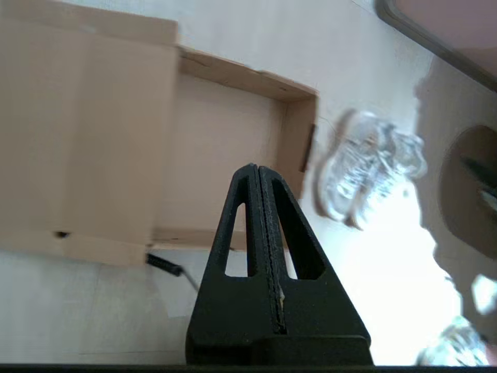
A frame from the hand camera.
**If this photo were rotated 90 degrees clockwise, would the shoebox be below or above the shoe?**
Above.

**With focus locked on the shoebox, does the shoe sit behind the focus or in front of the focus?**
Behind the focus.

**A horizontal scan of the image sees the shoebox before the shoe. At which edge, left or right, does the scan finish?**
Right.

